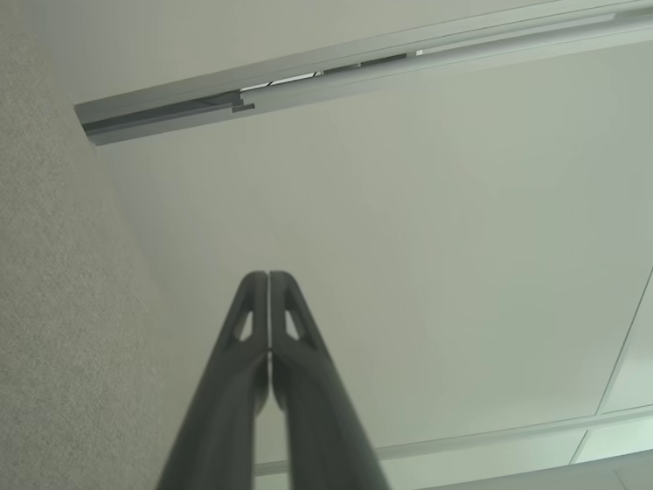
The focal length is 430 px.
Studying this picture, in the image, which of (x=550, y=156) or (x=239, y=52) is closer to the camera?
(x=239, y=52)

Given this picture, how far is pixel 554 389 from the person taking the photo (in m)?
1.08

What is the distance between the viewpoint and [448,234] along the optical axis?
0.82 m

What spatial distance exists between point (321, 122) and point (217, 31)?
0.667 ft

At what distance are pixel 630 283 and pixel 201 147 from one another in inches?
34.68

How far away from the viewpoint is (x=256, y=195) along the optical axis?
0.73 meters

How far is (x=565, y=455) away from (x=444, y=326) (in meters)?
0.66

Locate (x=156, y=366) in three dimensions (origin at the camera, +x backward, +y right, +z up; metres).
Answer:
(-0.391, -0.162, -0.117)

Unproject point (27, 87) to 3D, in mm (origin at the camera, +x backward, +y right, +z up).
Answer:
(-263, -199, 106)

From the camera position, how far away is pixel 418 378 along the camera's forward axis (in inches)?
39.90

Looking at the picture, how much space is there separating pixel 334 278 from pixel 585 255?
19.00 inches

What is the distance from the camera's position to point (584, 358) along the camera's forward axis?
1.03 m

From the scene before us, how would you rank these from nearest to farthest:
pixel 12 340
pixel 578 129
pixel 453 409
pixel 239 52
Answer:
pixel 12 340 < pixel 239 52 < pixel 578 129 < pixel 453 409

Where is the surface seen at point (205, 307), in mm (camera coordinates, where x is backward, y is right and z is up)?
(-837, -242, -127)

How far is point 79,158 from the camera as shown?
1.052 feet

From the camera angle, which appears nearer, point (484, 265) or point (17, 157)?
point (17, 157)

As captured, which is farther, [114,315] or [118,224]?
[118,224]

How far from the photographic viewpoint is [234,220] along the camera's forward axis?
29.39 inches

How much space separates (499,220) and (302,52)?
46.1cm

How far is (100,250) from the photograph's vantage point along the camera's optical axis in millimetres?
318

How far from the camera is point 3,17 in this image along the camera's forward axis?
0.825 ft

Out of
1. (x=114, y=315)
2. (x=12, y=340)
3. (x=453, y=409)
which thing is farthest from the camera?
(x=453, y=409)

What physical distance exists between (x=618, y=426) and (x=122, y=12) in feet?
4.83
